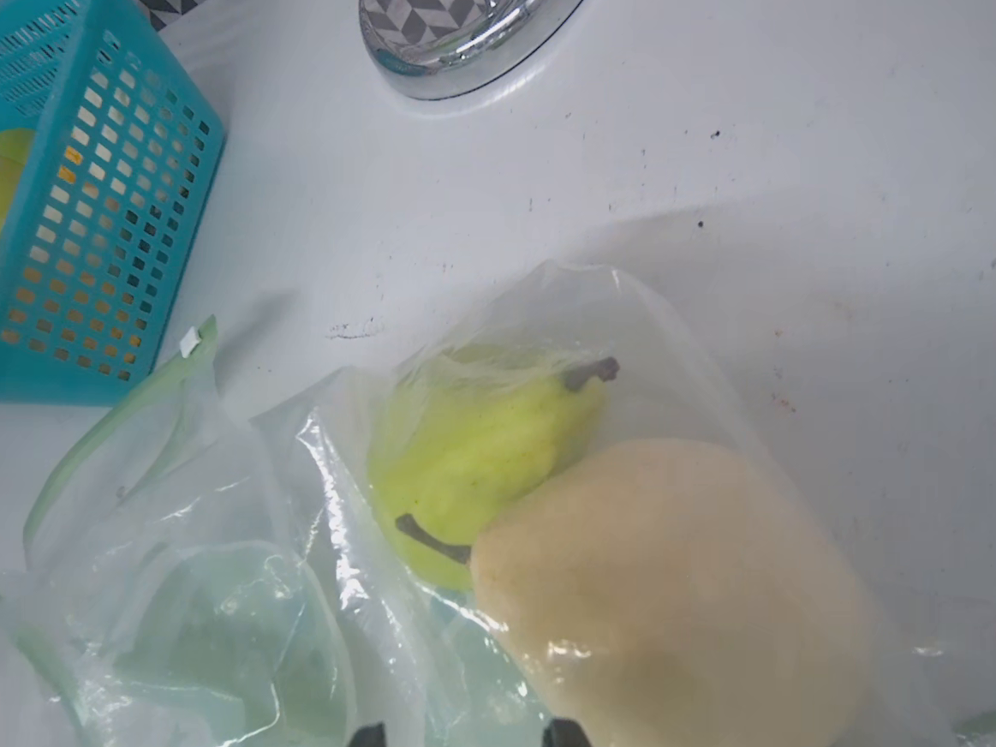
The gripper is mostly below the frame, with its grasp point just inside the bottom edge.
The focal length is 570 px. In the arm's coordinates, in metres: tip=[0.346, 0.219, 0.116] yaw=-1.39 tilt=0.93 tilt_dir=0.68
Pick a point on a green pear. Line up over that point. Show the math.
Green pear: pixel (489, 415)
Going straight down, the gripper lands at: (544, 712)
Offset right in the image ≈ -0.014 m
Offset up in the image ≈ 0.069 m
Image right, in the arm's axes = (cos(yaw), sin(yaw)) = (cos(-1.39), sin(-1.39)) = (0.180, -0.984)
Image up, in the arm's axes = (-sin(yaw), cos(yaw)) = (0.984, 0.180)
Move = offset right × image right + offset up × image up = -0.014 × (0.180, -0.984) + 0.069 × (0.984, 0.180) = (0.065, 0.026) m
Target = tip + move = (0.346, 0.219) + (0.065, 0.026) = (0.411, 0.245) m
Distance to move = √(0.065² + 0.026²) = 0.070 m
Already lined up (within 0.02 m)? 0.070 ≥ 0.02, so no
